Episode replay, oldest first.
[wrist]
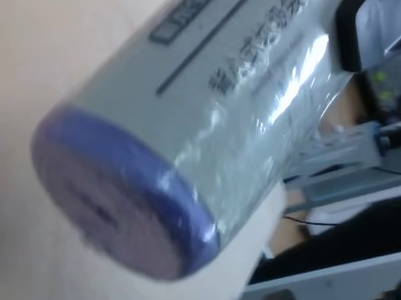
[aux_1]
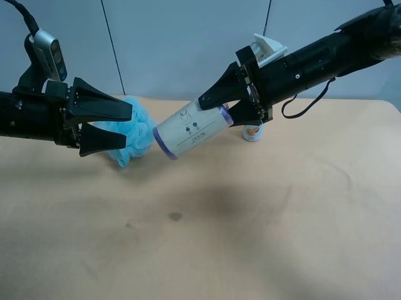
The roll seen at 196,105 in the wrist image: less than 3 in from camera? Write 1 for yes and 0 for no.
0
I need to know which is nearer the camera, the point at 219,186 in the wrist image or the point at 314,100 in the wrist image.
The point at 219,186 in the wrist image.
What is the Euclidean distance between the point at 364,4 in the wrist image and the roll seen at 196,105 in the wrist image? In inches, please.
2.7 in.
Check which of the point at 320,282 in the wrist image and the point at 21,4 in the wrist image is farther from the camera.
The point at 320,282 in the wrist image.
